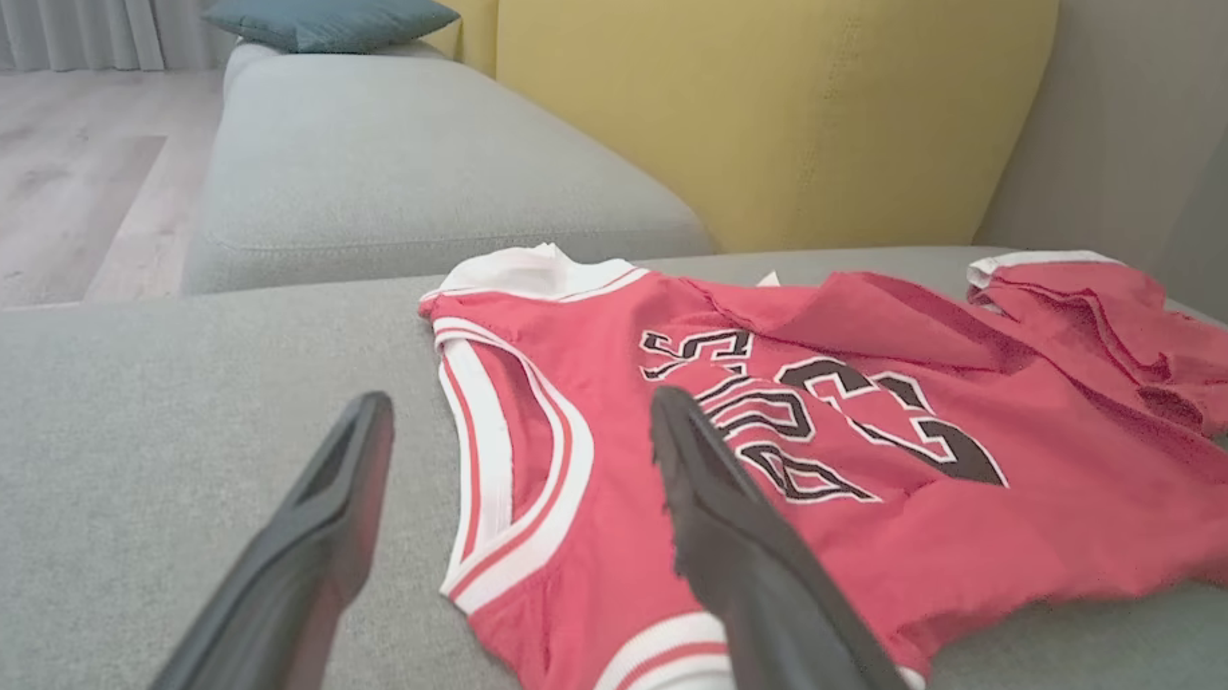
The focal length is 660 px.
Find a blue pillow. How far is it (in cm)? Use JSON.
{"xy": [330, 14], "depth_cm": 152.8}
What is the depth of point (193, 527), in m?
0.245
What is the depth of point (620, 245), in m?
0.690
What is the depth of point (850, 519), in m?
0.258
